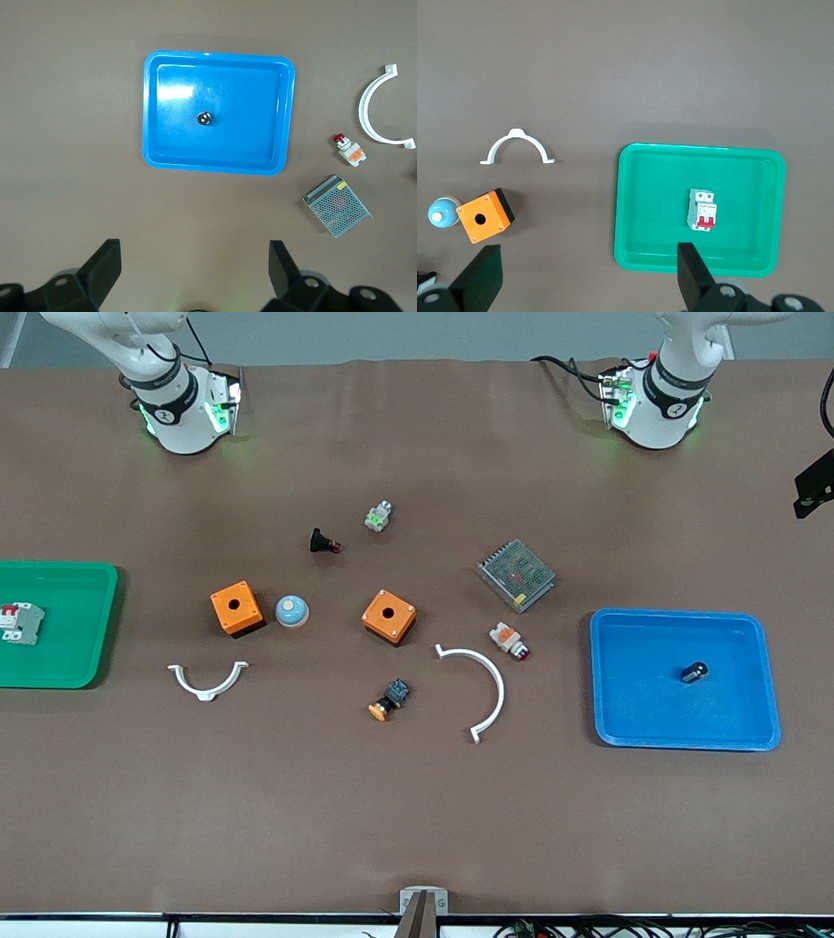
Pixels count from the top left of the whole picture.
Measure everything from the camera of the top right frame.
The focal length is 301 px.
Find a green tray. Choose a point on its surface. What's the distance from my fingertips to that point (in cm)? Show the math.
Where the fingertips would meet: at (589, 248), depth ~ 16.4 cm
Green tray: at (654, 209), depth ~ 62.8 cm
Ahead = object depth - fingertip depth = 62.8 - 16.4 = 46.4 cm
Right of the fingertips ~ 10.7 cm
Down from the fingertips ~ 8.6 cm
Straight-line distance = sqrt(ahead**2 + right**2 + down**2) = sqrt(46.4**2 + 10.7**2 + 8.6**2) = 48.4 cm
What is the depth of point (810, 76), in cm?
60.4
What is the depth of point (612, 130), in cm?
62.1
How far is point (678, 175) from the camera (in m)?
0.622
